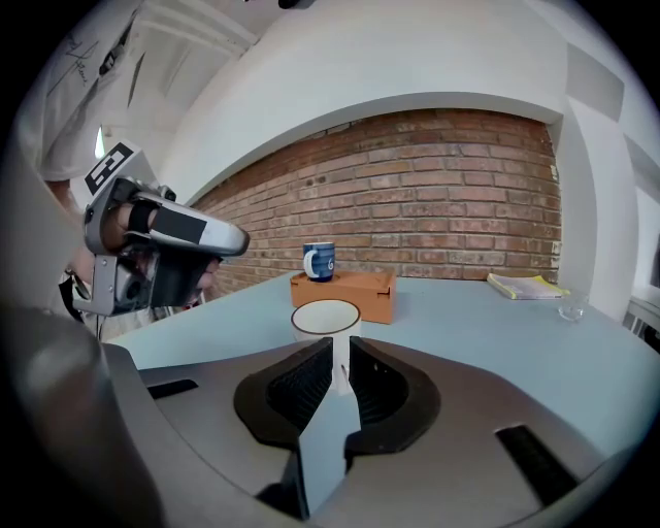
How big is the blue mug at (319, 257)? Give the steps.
True size ≈ 8.9 cm
Endpoints: (319, 242), (319, 282)
Size in pixels = 282 − 242 = 40 px
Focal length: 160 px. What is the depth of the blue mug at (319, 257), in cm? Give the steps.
Distance from the camera = focal length × true size / size in pixels = 160 × 8.9 / 40 = 35.6 cm
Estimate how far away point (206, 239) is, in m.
0.101
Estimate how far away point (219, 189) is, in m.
1.069
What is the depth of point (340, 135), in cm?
58.4
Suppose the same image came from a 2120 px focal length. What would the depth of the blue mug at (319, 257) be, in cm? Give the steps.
Distance from the camera = focal length × true size / size in pixels = 2120 × 8.9 / 40 = 471.7 cm
